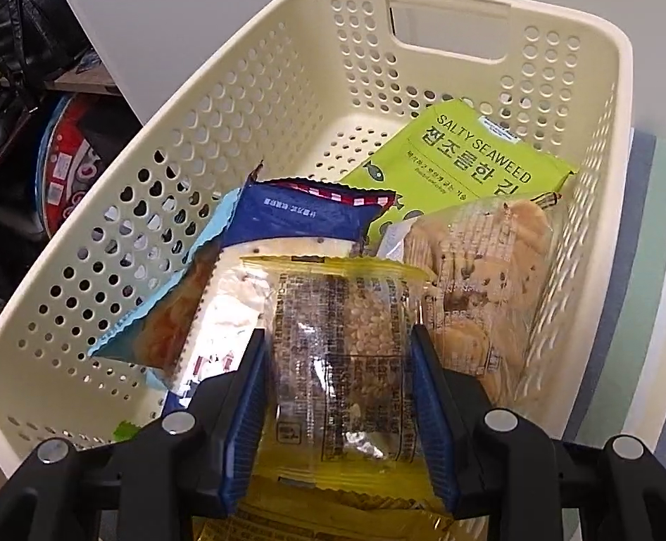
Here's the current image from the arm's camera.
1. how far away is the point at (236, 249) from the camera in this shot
14.6 cm
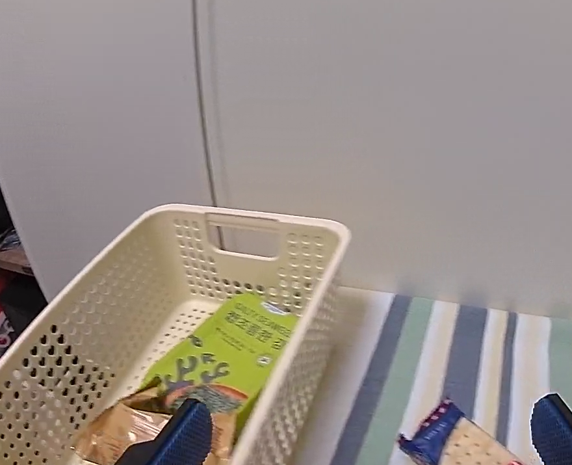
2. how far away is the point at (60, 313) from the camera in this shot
26.4 cm
